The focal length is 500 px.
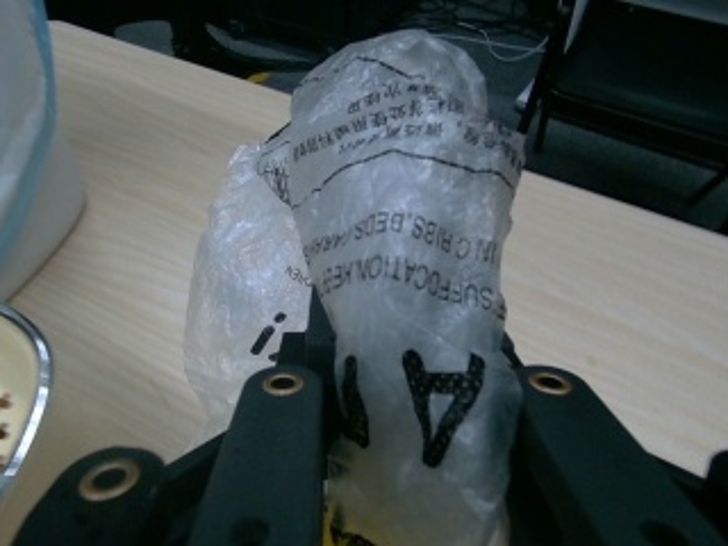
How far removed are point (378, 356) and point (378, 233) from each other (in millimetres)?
19

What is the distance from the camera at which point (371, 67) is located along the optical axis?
9.2 cm

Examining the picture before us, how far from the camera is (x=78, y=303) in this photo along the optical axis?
31.3 cm

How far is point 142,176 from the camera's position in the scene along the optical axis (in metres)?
0.396

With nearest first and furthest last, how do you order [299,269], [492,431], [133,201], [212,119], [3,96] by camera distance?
[492,431] < [299,269] < [3,96] < [133,201] < [212,119]

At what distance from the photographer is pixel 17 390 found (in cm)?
16.4

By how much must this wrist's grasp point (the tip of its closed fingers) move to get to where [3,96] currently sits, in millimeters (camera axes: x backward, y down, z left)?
(-127, -96, 186)

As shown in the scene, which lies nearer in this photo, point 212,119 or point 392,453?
point 392,453

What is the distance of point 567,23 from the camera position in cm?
94.2

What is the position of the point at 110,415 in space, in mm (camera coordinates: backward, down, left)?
(-268, 79, 141)

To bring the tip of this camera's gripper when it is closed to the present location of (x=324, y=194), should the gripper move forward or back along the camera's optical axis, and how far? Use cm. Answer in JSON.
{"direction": "back", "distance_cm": 2.4}

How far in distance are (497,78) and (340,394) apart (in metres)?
1.814

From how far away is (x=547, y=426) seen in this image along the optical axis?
0.067 meters

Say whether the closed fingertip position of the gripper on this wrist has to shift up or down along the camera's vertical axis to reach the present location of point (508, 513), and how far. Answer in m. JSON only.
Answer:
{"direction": "down", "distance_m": 0.030}

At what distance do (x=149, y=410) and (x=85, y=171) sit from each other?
23.2 cm

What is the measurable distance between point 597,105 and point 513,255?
0.703 metres

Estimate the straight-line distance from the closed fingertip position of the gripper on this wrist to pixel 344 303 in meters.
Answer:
0.034

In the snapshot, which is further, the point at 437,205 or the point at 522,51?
the point at 522,51

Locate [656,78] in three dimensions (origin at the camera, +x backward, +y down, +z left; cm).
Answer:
(-94.3, -36.5, -54.6)

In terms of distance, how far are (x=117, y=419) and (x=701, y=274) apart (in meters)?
0.397

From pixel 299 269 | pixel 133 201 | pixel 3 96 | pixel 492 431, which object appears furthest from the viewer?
pixel 133 201

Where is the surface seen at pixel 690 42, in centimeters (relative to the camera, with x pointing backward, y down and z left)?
(-104.6, -47.8, -67.4)

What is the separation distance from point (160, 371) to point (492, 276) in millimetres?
257

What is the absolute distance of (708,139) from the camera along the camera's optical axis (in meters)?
0.869

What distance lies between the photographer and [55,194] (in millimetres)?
325

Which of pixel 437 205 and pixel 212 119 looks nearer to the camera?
pixel 437 205

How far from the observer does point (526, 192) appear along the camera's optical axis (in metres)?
0.408
